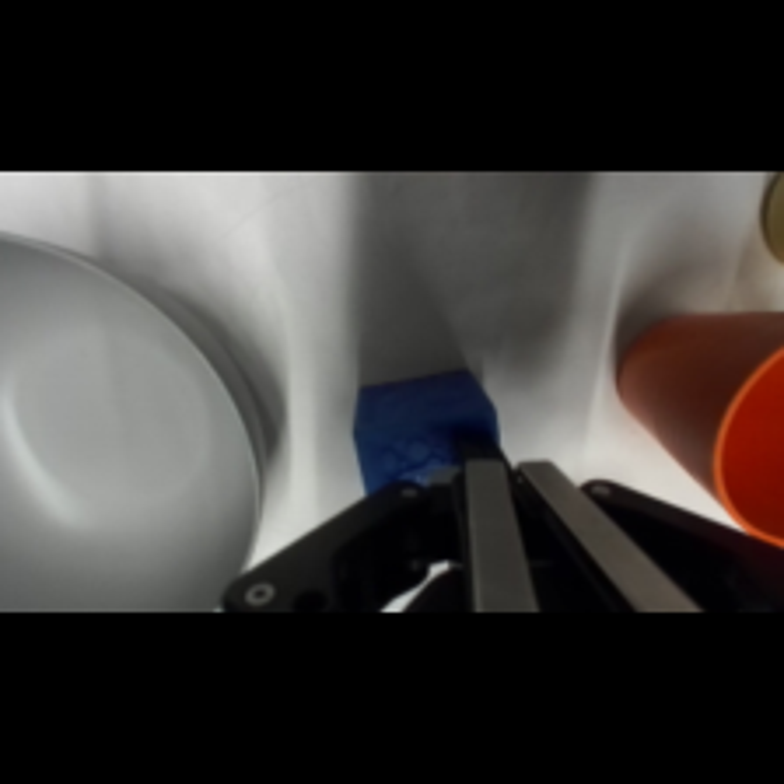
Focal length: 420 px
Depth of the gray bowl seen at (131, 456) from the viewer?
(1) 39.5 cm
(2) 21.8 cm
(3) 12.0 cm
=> 2
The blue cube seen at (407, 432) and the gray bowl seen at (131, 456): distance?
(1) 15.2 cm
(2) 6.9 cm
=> 1
